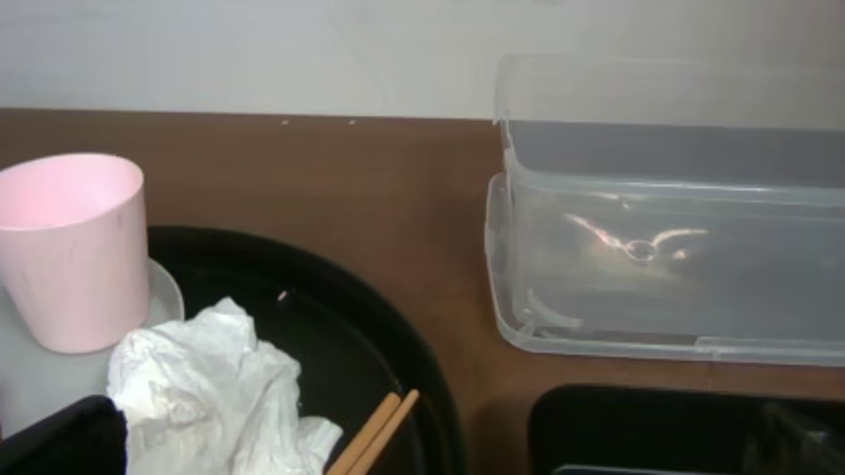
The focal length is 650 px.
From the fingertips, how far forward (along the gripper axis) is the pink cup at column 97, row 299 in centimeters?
19.1 cm.
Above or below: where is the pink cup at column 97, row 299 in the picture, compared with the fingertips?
Above.
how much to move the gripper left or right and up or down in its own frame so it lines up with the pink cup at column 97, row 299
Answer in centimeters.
Left by 16.3 cm / down by 10.6 cm.
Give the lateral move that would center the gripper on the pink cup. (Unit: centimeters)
Left by 16.3 cm.
